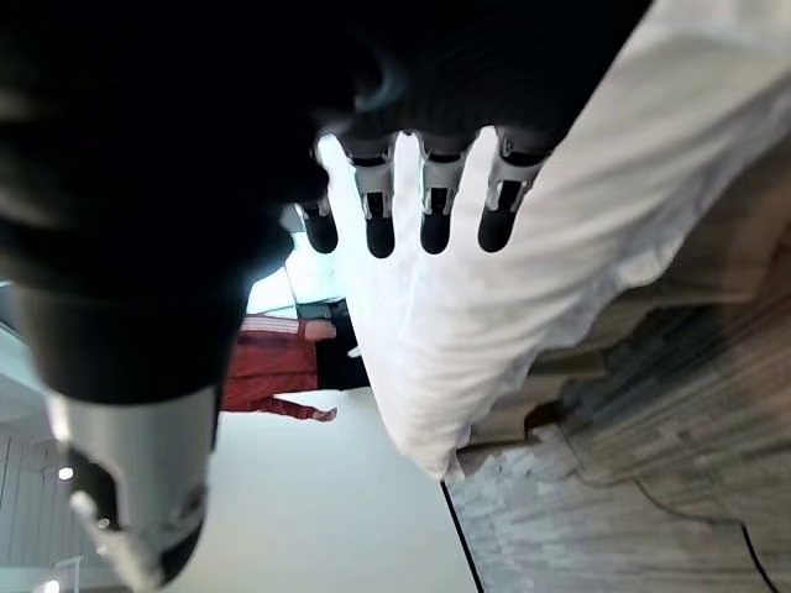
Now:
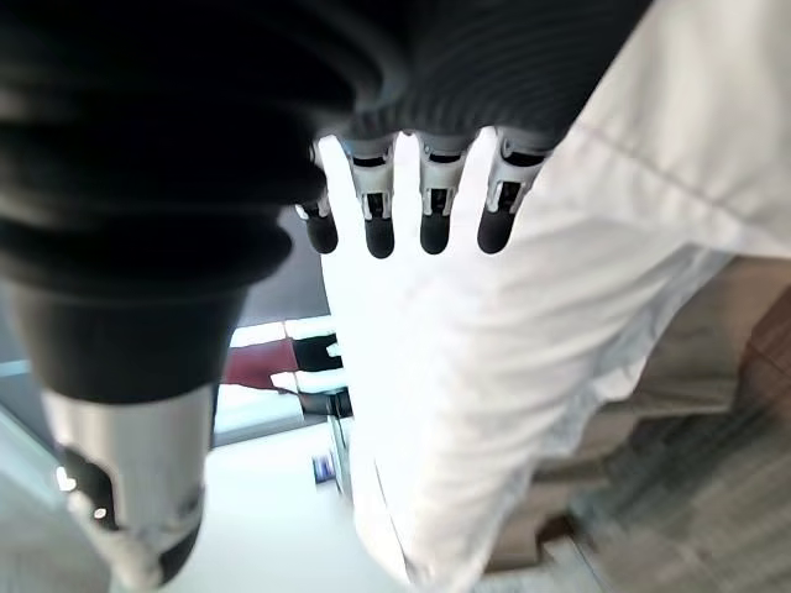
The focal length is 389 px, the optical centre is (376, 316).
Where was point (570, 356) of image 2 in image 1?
[597, 236]
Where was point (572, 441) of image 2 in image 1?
[580, 331]
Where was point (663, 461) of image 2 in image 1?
[659, 353]
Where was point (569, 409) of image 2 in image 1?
[583, 297]
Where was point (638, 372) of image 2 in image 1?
[671, 252]
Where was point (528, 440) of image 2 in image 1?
[534, 330]
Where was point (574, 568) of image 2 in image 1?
[555, 446]
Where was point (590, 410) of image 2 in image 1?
[606, 298]
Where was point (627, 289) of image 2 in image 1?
[685, 147]
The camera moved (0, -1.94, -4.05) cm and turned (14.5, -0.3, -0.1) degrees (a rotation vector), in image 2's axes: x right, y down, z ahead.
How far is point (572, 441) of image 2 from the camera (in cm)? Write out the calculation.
Match in image 1: (580, 331)
Lens distortion: small
With the camera's turn undone = (580, 331) rotated by (-14.5, 0.3, 0.1) degrees = (591, 433)
Disparity in x = 591 - 572 = 19 px
Pixels from centre = 591 - 376 = 215 px
Depth = (focal length × move right - pixels from centre × move ahead) / disparity = (389 × 0 - 215 × (-4.05)) / 19 = (0 - (-870.75)) / 19 = 870.75 / 19 = 45.8 cm
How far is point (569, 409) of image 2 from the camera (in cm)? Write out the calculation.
Match in image 1: (583, 297)
Lens distortion: small
With the camera's turn undone = (583, 297) rotated by (-14.5, 0.3, 0.1) degrees = (590, 397)
Disparity in x = 590 - 569 = 21 px
Pixels from centre = 590 - 376 = 214 px
Depth = (focal length × move right - pixels from centre × move ahead) / disparity = (389 × 0 - 214 × (-4.05)) / 21 = (0 - (-866.7)) / 21 = 866.7 / 21 = 41.3 cm
